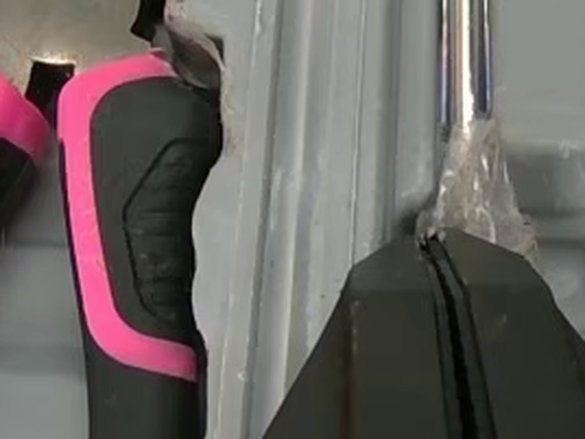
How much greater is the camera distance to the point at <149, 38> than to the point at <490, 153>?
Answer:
Roughly 0.024 metres
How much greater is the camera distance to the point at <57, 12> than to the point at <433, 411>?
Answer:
Roughly 0.061 metres
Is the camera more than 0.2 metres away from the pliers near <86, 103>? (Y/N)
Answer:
N
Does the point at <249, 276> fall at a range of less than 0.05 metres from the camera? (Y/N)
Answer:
N
